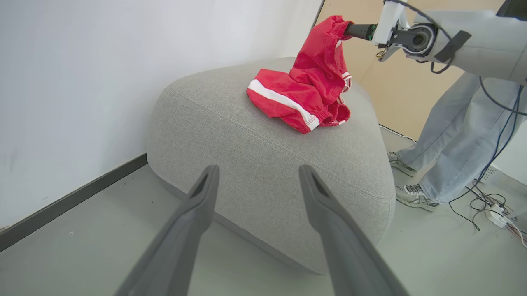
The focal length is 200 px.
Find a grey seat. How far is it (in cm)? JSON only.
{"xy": [209, 128], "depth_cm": 37.8}
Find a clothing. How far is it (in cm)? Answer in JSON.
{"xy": [297, 95], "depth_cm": 36.9}
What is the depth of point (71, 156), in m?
0.399
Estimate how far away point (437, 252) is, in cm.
74.1
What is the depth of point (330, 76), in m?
0.397
